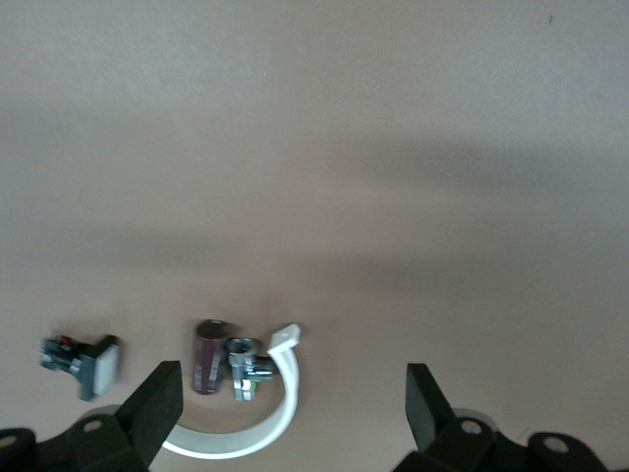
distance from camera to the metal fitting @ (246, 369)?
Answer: The camera is 34.0 centimeters from the metal fitting @ (246, 369).
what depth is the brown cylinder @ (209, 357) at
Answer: I'd estimate 32.5 centimeters.
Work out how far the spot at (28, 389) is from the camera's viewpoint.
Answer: 36.5 centimeters from the camera.
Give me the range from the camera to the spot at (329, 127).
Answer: 28.8 centimeters or so.
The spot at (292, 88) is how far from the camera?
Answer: I'd say 27.9 centimeters.
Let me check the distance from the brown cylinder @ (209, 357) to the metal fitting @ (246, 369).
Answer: Roughly 3.6 centimeters.
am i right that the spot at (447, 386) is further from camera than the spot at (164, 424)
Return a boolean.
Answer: true
